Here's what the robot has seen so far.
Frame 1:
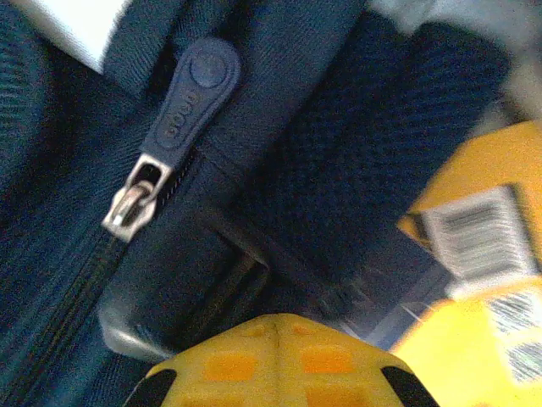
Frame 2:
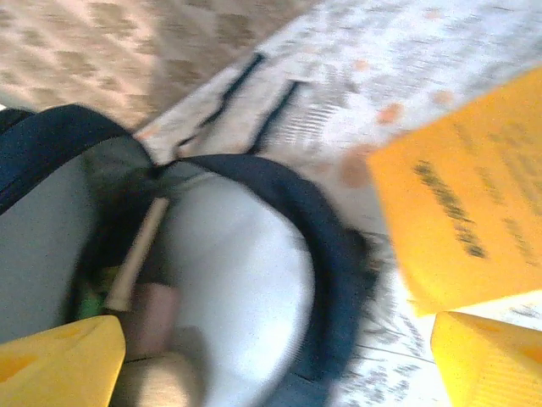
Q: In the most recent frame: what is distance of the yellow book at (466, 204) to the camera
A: Around 221mm.
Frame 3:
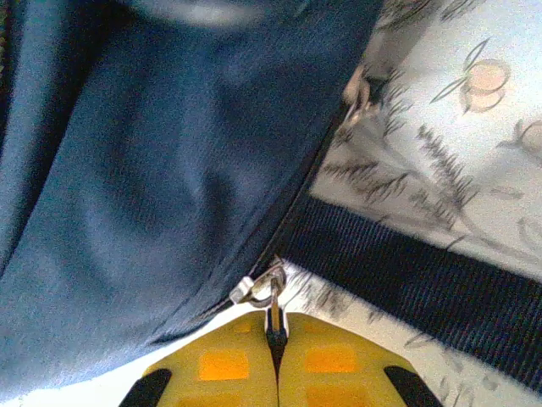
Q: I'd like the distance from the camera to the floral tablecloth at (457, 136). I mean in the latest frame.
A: Maybe 90mm.
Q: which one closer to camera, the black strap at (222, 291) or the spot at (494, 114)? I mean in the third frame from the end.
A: Going with the black strap at (222, 291).
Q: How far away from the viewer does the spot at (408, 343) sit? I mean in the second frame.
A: Estimated at 230mm.
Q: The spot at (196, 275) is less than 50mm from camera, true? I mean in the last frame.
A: No.
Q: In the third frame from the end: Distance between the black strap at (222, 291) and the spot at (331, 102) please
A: That's roughly 64mm.
